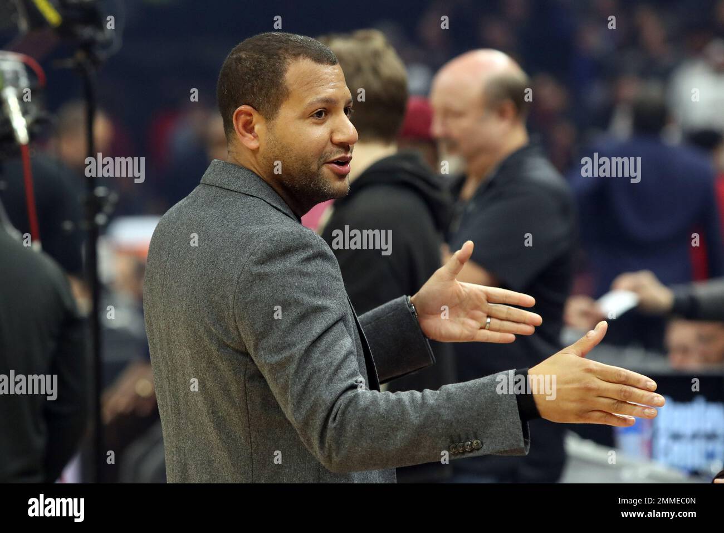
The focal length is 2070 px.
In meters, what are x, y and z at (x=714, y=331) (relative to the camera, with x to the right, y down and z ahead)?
(1.54, 0.28, 9.02)

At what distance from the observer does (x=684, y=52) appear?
59.5ft

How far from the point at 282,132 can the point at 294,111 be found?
4 cm

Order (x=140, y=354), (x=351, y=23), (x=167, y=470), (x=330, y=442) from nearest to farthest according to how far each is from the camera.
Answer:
(x=330, y=442)
(x=167, y=470)
(x=140, y=354)
(x=351, y=23)

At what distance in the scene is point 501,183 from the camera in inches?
268

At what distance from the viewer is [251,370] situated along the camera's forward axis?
3.29 m

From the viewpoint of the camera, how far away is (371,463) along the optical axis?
317 centimetres

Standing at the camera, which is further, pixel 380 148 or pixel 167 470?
pixel 380 148

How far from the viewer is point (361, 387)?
3170mm

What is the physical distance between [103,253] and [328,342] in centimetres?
1059

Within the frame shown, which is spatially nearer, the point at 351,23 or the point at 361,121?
the point at 361,121

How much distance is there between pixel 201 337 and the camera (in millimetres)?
3318

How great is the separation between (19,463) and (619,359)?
4522mm

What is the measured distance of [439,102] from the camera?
725 cm

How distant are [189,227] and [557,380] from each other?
74cm

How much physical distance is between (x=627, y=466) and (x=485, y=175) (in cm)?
134

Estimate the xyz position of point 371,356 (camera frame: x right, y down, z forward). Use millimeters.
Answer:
(17, 160, 3682)

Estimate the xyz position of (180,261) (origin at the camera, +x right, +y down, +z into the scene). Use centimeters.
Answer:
(-30, -1, 345)

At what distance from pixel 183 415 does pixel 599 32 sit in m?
15.6

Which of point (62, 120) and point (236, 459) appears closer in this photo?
point (236, 459)

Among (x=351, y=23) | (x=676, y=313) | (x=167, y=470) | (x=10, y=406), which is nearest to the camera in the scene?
(x=167, y=470)

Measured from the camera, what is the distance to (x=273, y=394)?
3316 mm

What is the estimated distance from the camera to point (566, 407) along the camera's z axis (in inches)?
122
